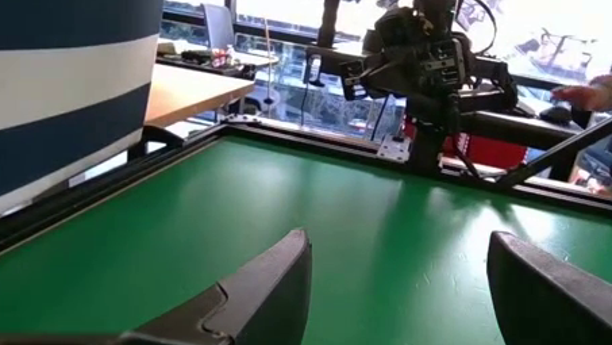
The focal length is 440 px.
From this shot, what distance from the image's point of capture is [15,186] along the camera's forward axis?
1.417ft

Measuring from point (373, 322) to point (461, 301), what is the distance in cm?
10.5

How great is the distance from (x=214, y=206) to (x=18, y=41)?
260 mm

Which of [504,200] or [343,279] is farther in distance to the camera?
[504,200]

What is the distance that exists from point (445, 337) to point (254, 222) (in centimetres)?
25.2

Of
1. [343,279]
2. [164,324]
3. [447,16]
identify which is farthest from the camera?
[447,16]

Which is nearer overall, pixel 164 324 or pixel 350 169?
pixel 164 324

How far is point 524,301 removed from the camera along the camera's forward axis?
0.08 meters

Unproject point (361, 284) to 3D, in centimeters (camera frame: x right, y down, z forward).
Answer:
(5.6, 11.2, 43.2)

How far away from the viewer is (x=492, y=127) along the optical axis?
1.08 meters

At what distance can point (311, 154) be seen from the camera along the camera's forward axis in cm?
77.9

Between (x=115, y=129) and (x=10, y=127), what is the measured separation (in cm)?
17.4

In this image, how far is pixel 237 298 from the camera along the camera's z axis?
71mm

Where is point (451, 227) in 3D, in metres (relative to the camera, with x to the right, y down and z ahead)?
(0.199, 0.075, 0.578)

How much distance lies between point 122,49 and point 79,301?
29.6cm

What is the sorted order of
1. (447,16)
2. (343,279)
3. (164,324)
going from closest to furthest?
(164,324), (343,279), (447,16)

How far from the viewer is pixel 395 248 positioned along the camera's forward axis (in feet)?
1.66

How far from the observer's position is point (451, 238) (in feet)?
1.80

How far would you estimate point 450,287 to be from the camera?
0.44m

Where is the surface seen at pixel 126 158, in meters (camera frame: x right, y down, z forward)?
(-0.245, -0.018, 0.627)

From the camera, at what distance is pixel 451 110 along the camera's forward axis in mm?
675

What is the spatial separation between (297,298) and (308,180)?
58.0cm

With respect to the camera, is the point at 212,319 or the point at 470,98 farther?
the point at 470,98
